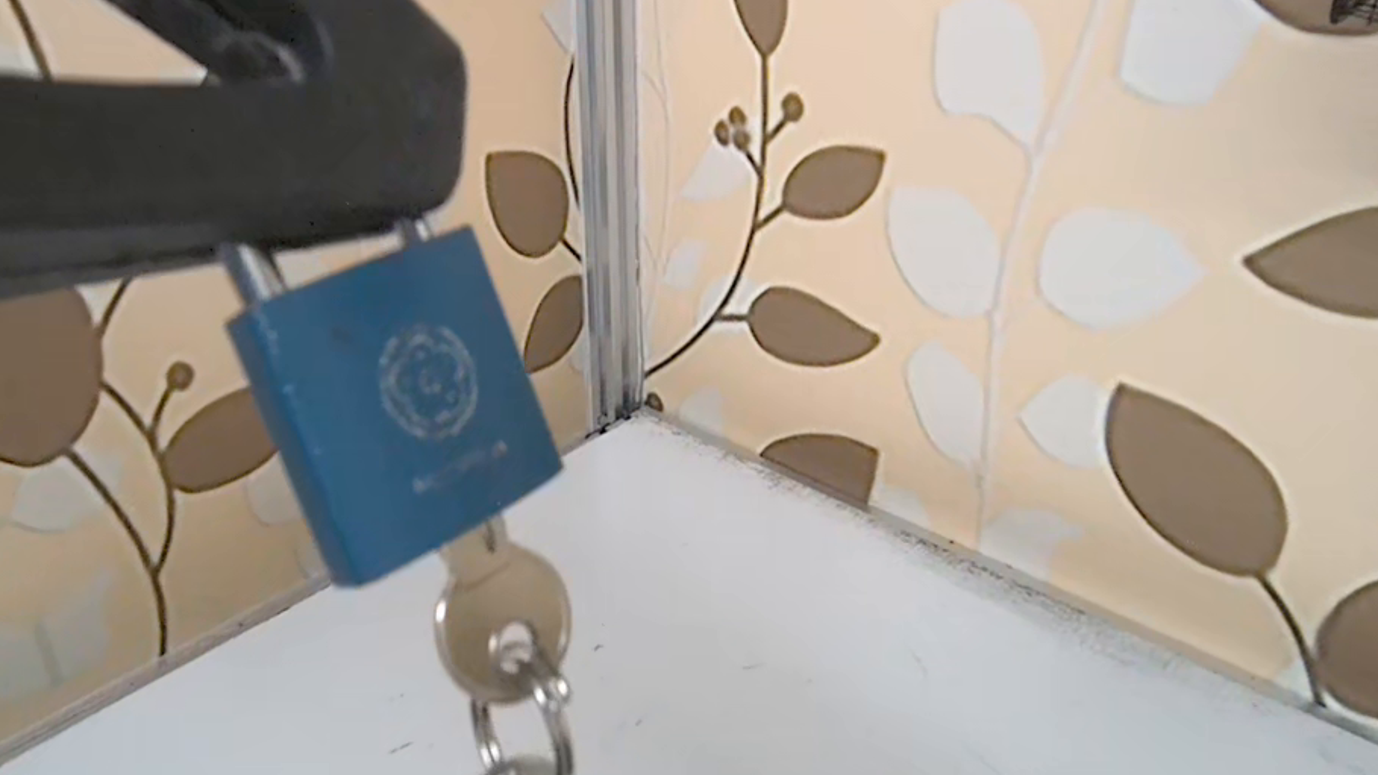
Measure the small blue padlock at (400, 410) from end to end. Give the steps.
Real size: about 2.4 cm
Edges: (347, 270), (450, 541)
Size in the image = sqrt((450 - 347)^2 + (541 - 270)^2) = 290 px
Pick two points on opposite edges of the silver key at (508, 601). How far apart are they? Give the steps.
Real size: about 1.3 cm
Edges: (443, 664), (550, 562)
Size in the image = sqrt((550 - 443)^2 + (664 - 562)^2) = 148 px
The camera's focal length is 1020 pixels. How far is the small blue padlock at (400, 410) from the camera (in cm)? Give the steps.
Distance = focal length * real size / size in the image = 1020 * 2.4 / 290 = 8.4 cm
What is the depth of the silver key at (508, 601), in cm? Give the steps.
Distance = focal length * real size / size in the image = 1020 * 1.3 / 148 = 9.0 cm
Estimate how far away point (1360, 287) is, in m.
0.478
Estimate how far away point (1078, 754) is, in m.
0.510
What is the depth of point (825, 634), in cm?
59.6
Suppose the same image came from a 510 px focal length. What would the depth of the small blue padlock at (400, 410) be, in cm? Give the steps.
Distance = focal length * real size / size in the image = 510 * 2.4 / 290 = 4.2 cm
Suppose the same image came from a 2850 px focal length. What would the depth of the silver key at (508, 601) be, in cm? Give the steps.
Distance = focal length * real size / size in the image = 2850 * 1.3 / 148 = 25.0 cm
